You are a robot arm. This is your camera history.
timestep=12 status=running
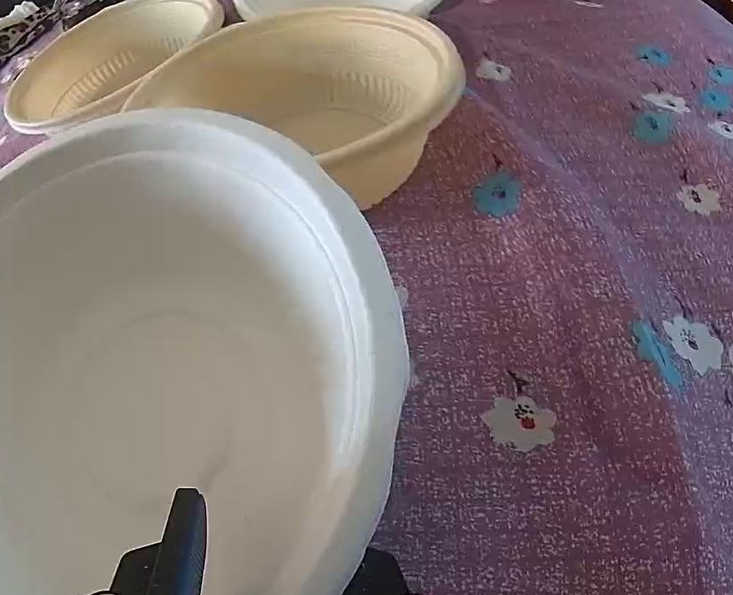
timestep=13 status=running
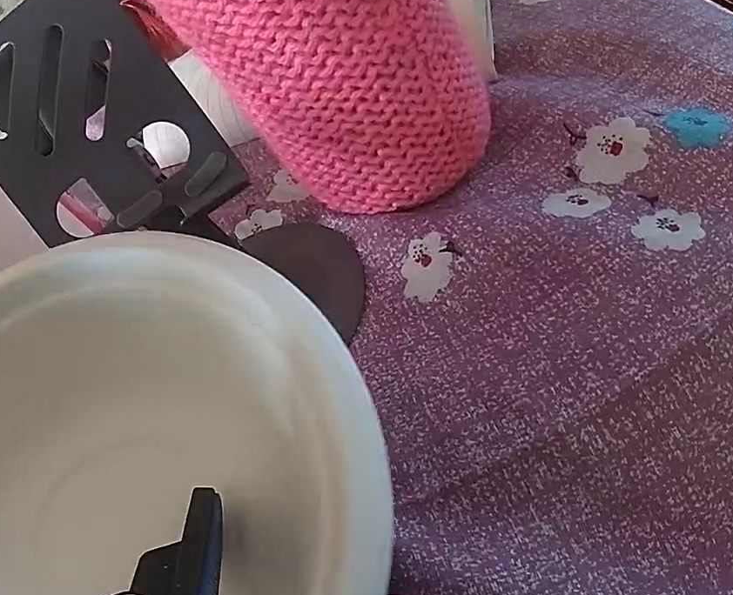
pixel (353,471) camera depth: 8.7 centimetres.
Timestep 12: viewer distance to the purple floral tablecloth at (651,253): 18.3 centimetres.
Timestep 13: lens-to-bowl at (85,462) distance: 12.5 centimetres.
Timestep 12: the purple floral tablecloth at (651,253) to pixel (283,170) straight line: 14.3 centimetres.
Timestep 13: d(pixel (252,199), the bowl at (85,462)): 13.0 centimetres.
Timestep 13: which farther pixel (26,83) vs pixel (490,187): Pixel (490,187).
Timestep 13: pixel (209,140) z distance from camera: 13.2 centimetres.
